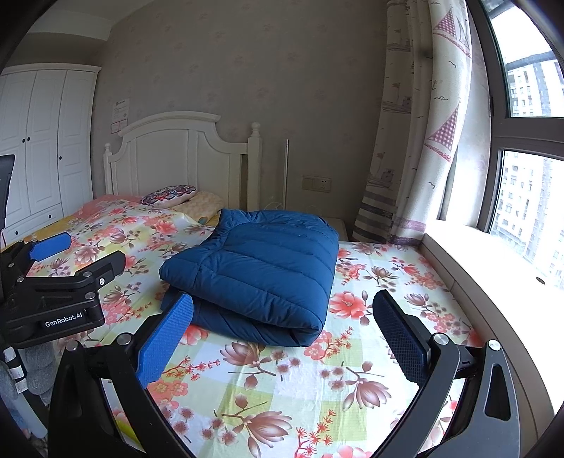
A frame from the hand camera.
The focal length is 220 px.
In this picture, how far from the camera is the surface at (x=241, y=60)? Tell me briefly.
Approximately 41.7 in.
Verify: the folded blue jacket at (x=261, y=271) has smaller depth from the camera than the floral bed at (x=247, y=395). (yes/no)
no
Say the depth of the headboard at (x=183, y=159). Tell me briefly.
52.3 in or so.
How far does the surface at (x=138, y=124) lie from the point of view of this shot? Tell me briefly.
51.1 in, roughly.
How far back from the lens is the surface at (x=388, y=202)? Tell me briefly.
Around 35.4 in.
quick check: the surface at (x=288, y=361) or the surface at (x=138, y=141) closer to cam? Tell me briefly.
The surface at (x=288, y=361) is nearer the lens.
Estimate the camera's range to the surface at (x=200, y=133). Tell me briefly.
I'd estimate 49.3 in.
